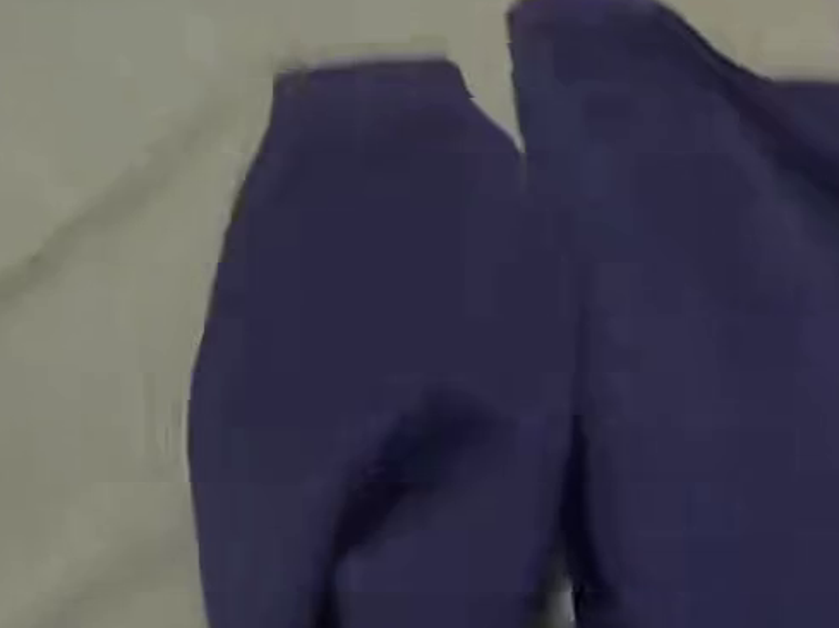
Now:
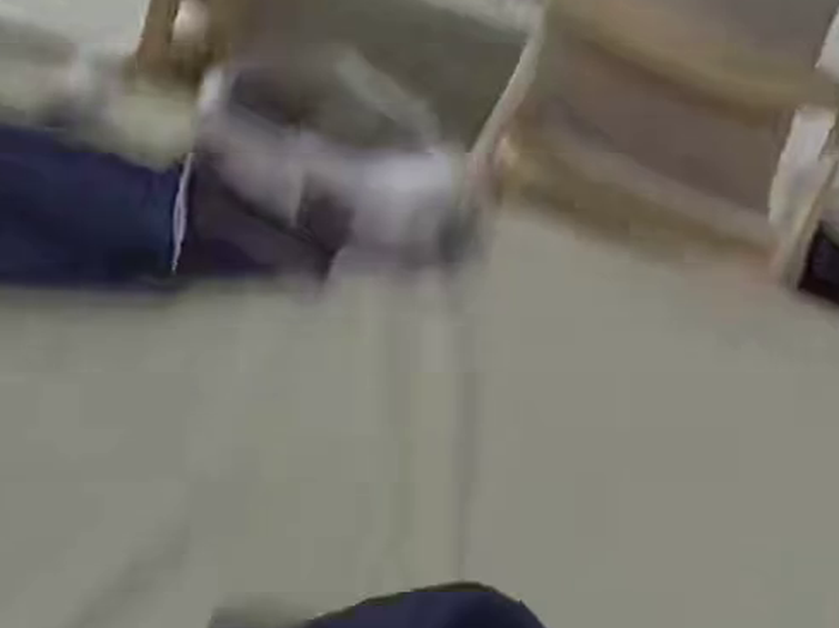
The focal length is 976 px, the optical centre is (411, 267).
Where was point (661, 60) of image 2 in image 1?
out of view
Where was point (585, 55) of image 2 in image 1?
out of view
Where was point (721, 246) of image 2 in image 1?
out of view
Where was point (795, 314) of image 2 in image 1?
out of view
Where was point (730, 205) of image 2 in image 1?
out of view
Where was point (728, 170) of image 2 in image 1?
out of view
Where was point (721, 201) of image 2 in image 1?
out of view
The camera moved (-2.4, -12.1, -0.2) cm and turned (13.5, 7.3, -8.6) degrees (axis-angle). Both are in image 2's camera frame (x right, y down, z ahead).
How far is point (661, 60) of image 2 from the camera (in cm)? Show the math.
In image 1: out of view, so can't triangulate
Estimated depth ≈ 131.8 cm
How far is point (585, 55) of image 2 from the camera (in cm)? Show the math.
In image 1: out of view, so can't triangulate
Estimated depth ≈ 143.2 cm
